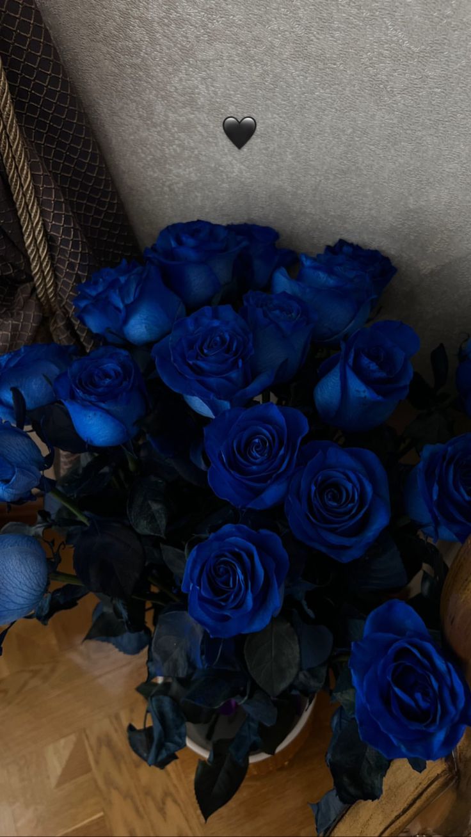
Which is nearer to the camera, would you say: the spot at (363, 514) or the spot at (404, 530)?
Options: the spot at (404, 530) | the spot at (363, 514)
Answer: the spot at (363, 514)
Can you tell how far the blue rose at pixel (211, 361) is from the camera?
Options: 1095 millimetres | 560 millimetres
Answer: 560 millimetres
Work out how far the dark green leaf at pixel (354, 761) is from the camera's viewpoint.
Options: 2375 millimetres | 296 millimetres | 593 millimetres | 1187 millimetres
Answer: 593 millimetres
